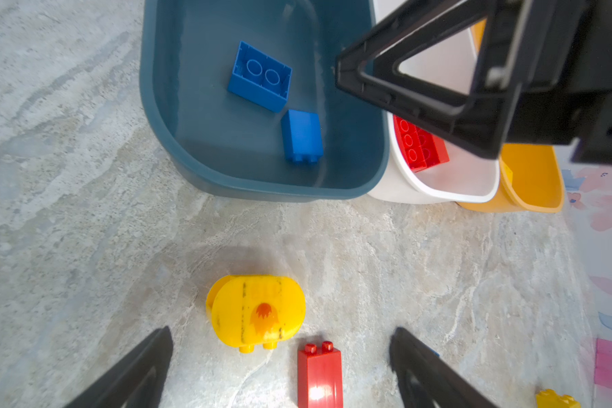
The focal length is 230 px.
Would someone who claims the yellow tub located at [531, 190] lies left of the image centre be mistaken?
yes
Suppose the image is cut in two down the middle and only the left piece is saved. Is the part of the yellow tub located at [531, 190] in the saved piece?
no
